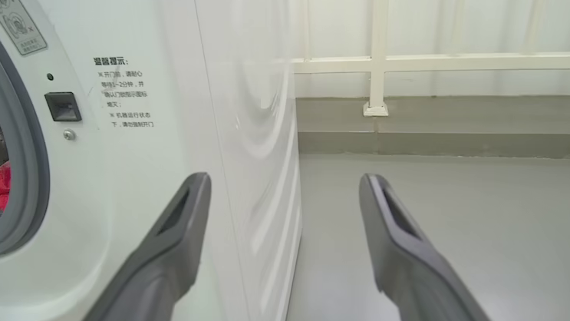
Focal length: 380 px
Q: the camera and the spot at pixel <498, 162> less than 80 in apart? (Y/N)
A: Y
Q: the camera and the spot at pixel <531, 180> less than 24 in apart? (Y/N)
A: N
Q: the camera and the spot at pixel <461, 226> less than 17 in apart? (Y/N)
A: N
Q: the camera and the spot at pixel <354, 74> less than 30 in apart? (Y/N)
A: N
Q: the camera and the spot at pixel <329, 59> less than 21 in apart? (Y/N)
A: N
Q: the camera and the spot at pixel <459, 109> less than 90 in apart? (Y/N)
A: Y
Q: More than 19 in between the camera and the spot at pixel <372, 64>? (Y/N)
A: Y
